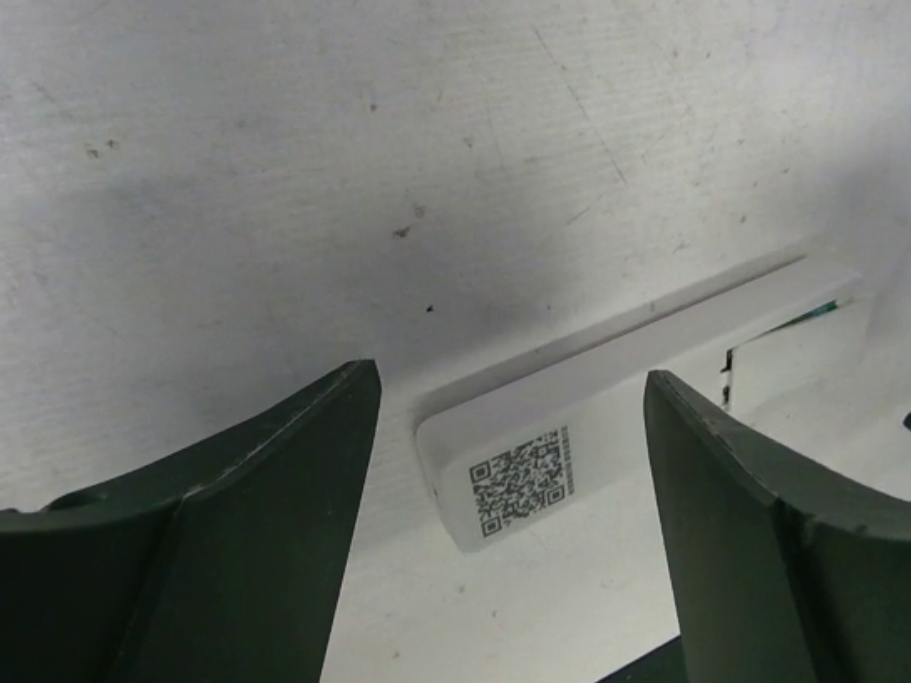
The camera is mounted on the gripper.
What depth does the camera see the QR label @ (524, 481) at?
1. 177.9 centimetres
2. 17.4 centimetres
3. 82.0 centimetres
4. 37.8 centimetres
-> 2. 17.4 centimetres
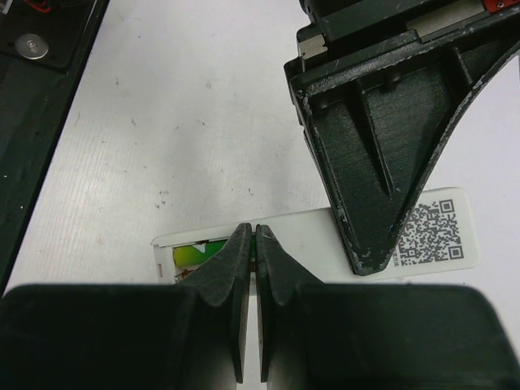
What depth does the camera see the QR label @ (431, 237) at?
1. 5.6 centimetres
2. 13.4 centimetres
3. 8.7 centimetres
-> 2. 13.4 centimetres
